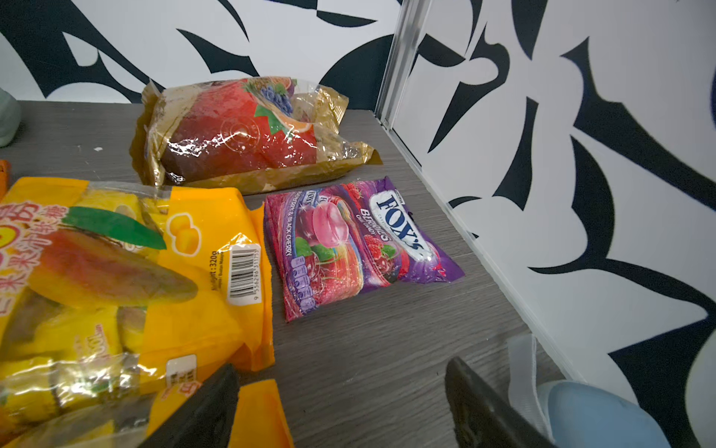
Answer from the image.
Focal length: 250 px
The spot at pixel (409,159) has a depth from the camera of 48.6 centimeters.
The spot at pixel (503,242) has a depth from the camera of 32.8 centimeters.
The spot at pixel (335,156) has a depth from the camera of 26.9 centimeters.
